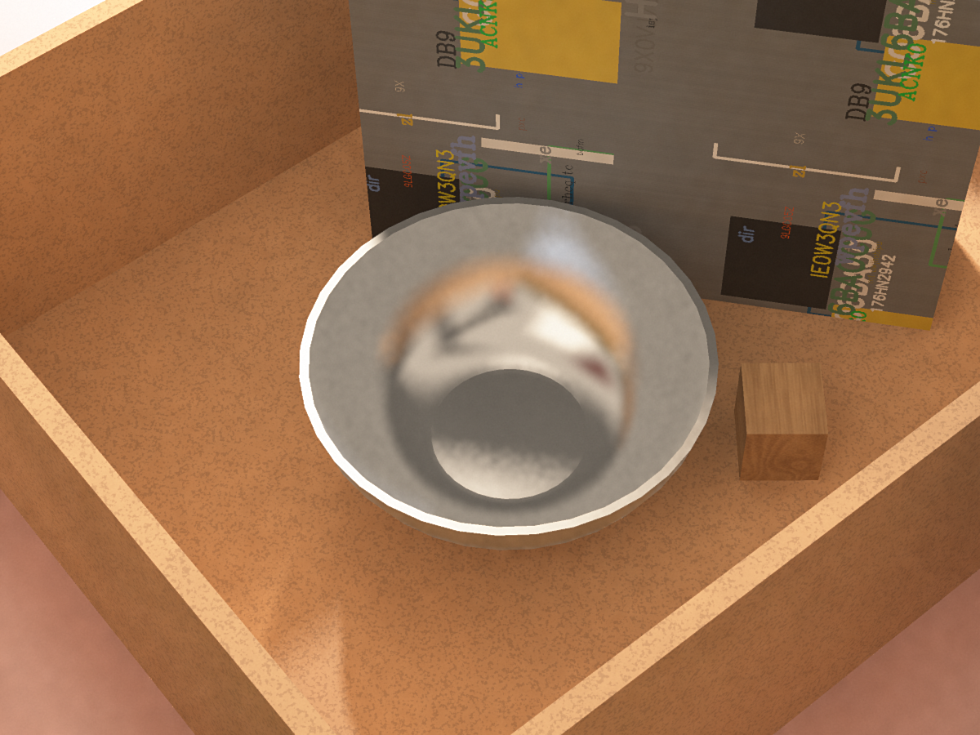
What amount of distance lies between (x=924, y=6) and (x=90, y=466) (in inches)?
11.08

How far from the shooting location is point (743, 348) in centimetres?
72.2

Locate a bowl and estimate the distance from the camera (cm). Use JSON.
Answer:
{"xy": [509, 371], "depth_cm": 71.3}

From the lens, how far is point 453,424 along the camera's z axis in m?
0.700

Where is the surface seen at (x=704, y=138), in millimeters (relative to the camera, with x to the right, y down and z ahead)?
(71, -76, 666)

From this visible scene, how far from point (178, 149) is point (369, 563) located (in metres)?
0.171

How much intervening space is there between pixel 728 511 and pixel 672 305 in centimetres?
7.3

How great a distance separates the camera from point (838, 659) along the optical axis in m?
0.629

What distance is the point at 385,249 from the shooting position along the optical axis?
693mm

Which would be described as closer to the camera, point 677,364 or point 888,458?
point 888,458

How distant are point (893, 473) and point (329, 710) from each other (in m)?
0.202

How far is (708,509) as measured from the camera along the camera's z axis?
68.2 centimetres

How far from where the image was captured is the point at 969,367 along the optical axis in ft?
2.347

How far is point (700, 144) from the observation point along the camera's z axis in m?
0.669

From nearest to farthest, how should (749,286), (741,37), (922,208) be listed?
(741,37) < (922,208) < (749,286)

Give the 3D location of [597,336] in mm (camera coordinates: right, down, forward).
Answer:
(38, -11, 710)

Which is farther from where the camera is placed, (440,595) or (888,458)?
(440,595)

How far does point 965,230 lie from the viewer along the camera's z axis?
75.3 cm
